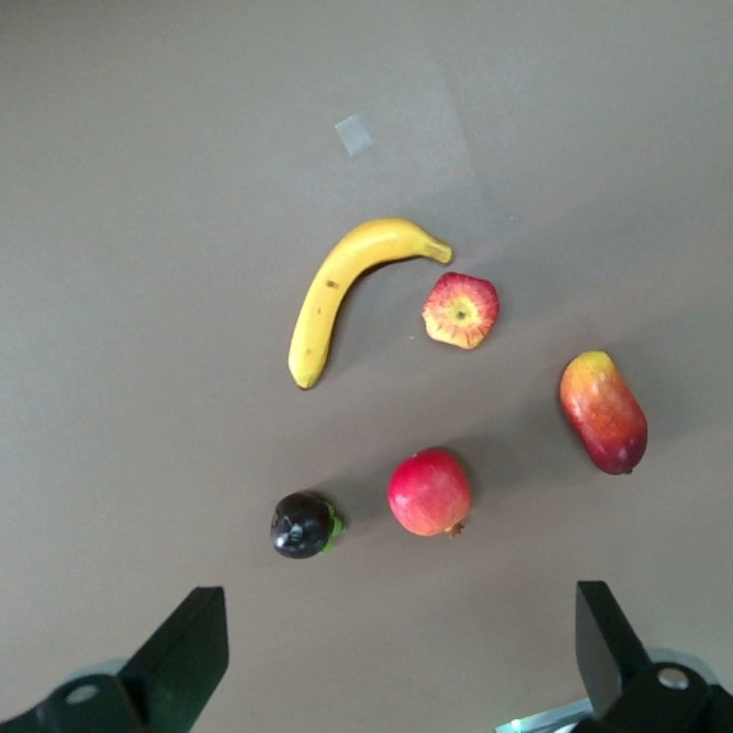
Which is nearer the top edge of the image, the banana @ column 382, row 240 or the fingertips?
The banana @ column 382, row 240.
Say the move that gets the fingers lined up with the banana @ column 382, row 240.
Left: 4.3 cm, up: 14.6 cm.
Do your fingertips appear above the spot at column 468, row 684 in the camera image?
Yes.
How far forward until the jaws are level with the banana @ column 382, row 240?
About 36.6 cm.
